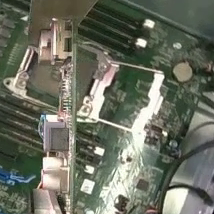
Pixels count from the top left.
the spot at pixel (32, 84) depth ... 39.0 cm
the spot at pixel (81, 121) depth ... 40.2 cm
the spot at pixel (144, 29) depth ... 40.7 cm
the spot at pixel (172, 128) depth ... 42.5 cm
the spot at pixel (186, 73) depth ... 42.5 cm
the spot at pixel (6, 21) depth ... 38.2 cm
